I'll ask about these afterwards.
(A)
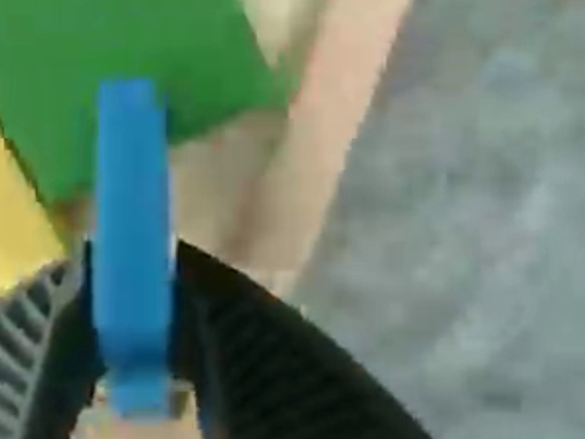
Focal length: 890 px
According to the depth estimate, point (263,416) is 99 millimetres from the camera.
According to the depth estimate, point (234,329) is 112 millimetres from the camera.
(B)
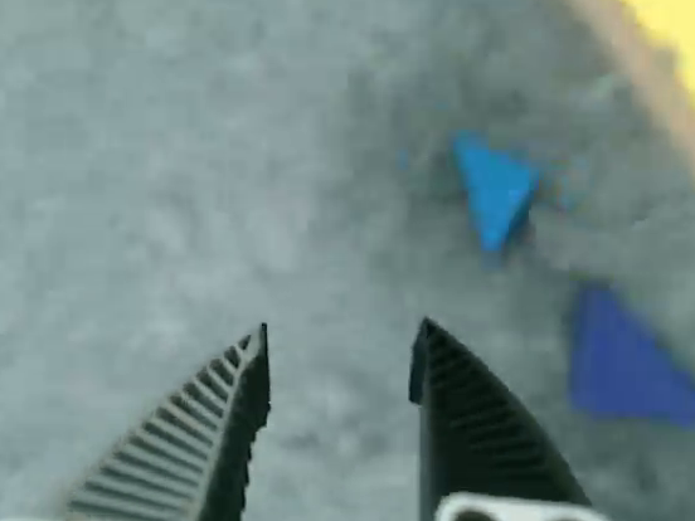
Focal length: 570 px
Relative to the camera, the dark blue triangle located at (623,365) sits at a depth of 200 millimetres.
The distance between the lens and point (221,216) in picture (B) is 236 millimetres.
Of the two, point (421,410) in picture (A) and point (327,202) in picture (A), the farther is point (421,410) in picture (A).
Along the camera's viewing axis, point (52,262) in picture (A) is 123 millimetres out.
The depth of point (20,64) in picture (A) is 113 millimetres.
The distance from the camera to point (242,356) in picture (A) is 108 millimetres.
